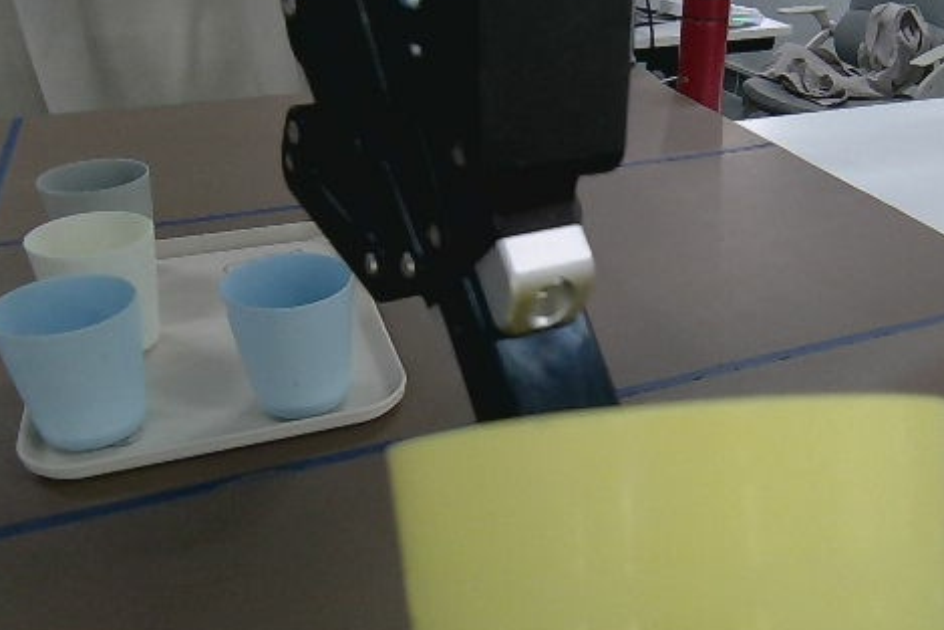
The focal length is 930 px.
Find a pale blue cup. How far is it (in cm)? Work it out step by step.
Location: (93, 407)
Edge pixels: (51, 278), (106, 444)
Size in the image = sqrt((106 - 51)**2 + (444 - 278)**2) = 175 px
Actual size ~ 10.3 cm
Depth = focal length * actual size / size in the image = 930 * 10.3 / 175 = 54.7 cm
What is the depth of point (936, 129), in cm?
148.7
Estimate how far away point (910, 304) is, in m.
0.733
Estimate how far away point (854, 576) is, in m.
0.126
